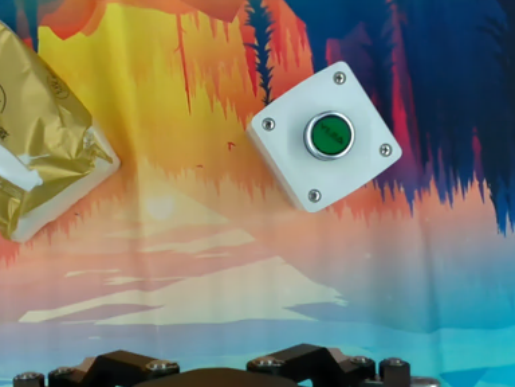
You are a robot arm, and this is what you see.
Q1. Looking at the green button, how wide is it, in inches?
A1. 1 inch

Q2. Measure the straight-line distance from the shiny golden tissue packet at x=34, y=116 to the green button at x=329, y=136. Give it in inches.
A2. 7 inches

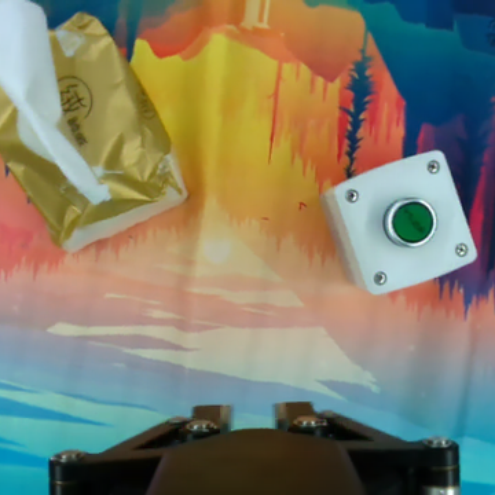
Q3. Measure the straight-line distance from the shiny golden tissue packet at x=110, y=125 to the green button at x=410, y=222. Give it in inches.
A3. 7 inches

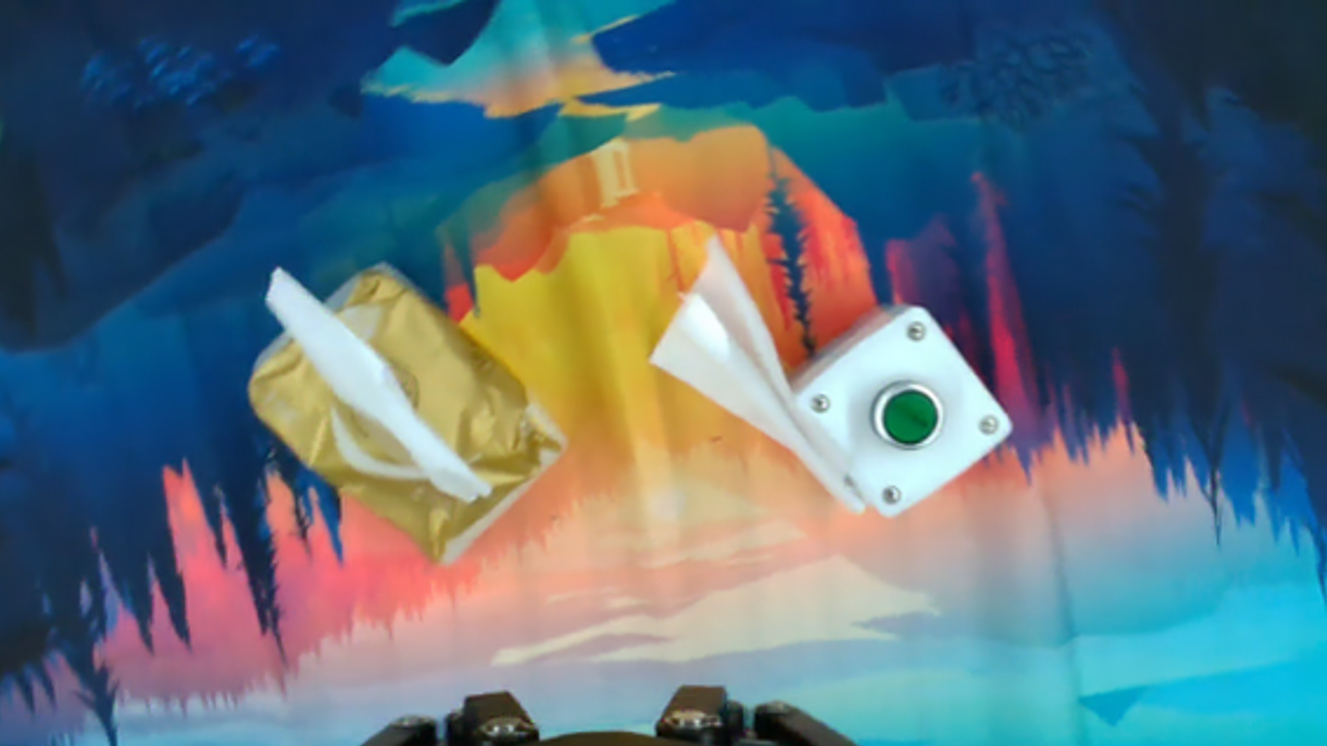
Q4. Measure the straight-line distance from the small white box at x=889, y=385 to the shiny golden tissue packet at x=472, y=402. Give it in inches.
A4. 7 inches

